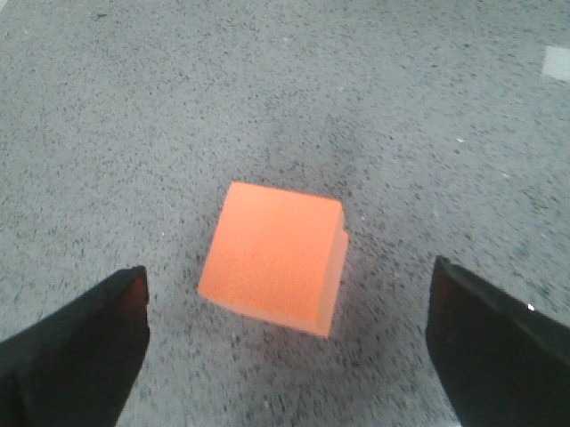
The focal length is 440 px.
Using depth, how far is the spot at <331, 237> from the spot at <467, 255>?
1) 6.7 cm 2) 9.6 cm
2
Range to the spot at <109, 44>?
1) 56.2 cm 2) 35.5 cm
2
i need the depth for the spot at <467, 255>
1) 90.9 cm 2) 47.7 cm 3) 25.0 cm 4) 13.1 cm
3
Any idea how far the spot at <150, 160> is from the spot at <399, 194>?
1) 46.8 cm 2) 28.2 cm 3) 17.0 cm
3
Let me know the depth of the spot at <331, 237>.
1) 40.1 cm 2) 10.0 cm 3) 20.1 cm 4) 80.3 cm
3
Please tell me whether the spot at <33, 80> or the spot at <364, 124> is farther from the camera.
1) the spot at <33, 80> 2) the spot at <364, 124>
1
